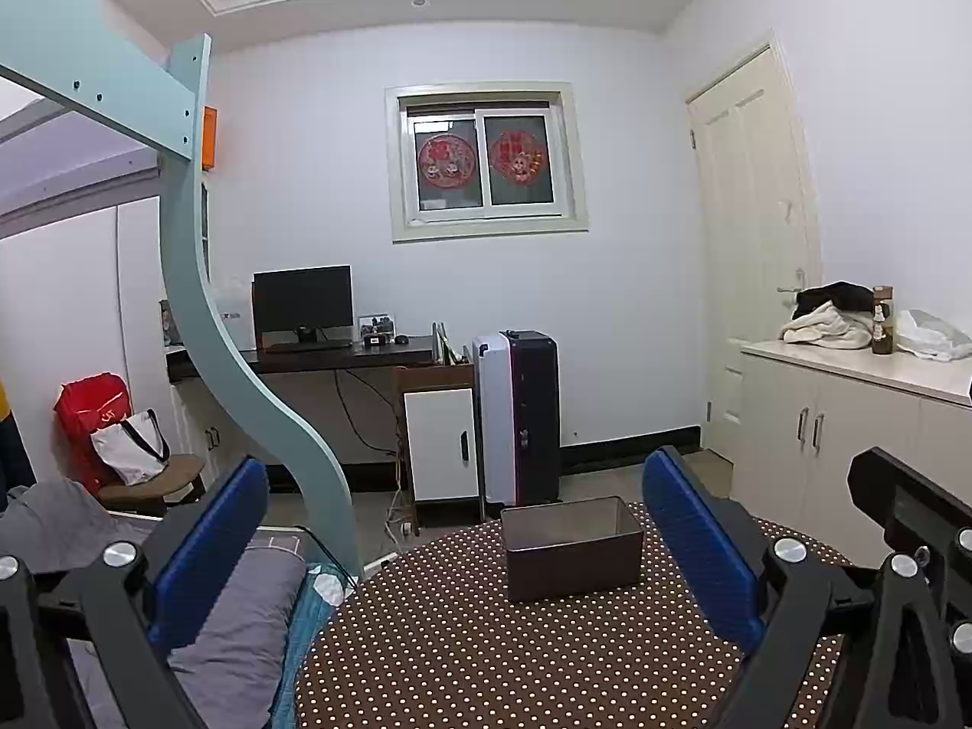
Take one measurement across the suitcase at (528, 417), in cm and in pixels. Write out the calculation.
Actual size: about 33.6 cm
Edges: (479, 419), (559, 416)
Size in pixels = sqrt((559 - 479)^2 + (419 - 416)^2) = 80 px
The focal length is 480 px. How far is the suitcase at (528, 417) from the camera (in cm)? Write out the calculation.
Distance from the camera = focal length * actual size / size in pixels = 480 * 33.6 / 80 = 201.6 cm
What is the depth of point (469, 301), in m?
2.424
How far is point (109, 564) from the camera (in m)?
0.061
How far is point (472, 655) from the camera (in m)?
0.344
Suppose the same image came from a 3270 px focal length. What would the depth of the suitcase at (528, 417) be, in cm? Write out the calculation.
Distance from the camera = focal length * actual size / size in pixels = 3270 * 33.6 / 80 = 1373.4 cm
